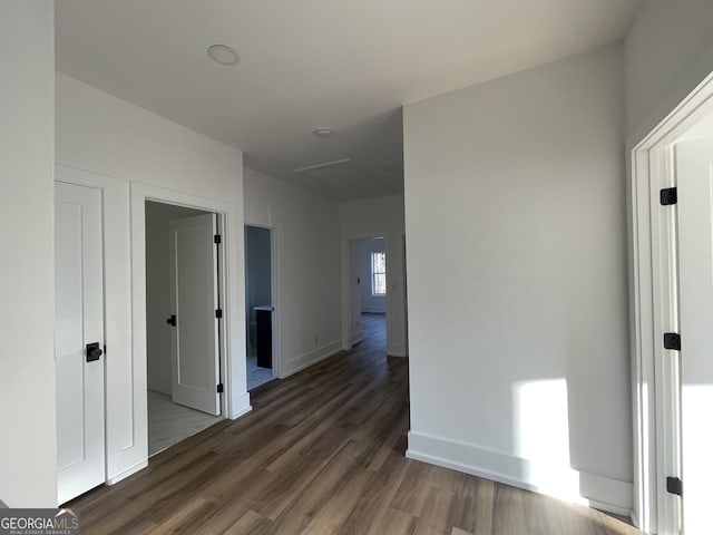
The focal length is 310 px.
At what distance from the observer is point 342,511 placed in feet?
5.97

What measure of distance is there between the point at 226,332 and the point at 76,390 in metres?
1.19

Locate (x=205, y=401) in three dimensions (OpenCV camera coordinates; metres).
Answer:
(-1.55, 1.37, 3.14)

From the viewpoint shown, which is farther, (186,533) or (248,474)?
(248,474)

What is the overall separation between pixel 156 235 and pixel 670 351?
4.61m

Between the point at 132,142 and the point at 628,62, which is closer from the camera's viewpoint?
the point at 628,62

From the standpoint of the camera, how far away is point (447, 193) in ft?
7.26

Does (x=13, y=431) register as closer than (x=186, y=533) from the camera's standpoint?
Yes

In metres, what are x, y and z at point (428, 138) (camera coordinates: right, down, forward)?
(0.53, -0.95, 2.28)

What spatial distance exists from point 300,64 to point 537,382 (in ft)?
8.13

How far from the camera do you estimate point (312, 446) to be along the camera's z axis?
2514 millimetres

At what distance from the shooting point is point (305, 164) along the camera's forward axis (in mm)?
3656

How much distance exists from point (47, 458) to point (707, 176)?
2.78 meters

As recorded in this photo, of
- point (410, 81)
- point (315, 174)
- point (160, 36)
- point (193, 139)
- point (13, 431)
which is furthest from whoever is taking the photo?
point (315, 174)

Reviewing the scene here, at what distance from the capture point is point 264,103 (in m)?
2.31

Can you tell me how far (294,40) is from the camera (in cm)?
169

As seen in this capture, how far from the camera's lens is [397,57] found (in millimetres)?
1838

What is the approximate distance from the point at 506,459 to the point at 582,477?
1.33ft

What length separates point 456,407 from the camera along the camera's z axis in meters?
2.18

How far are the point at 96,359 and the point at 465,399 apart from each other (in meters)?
2.54

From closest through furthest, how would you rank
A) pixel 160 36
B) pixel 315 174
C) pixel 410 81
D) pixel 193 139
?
pixel 160 36 < pixel 410 81 < pixel 193 139 < pixel 315 174

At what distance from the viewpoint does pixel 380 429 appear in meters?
2.76

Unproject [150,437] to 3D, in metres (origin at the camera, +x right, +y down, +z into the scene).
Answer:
(-1.81, 1.49, 2.70)
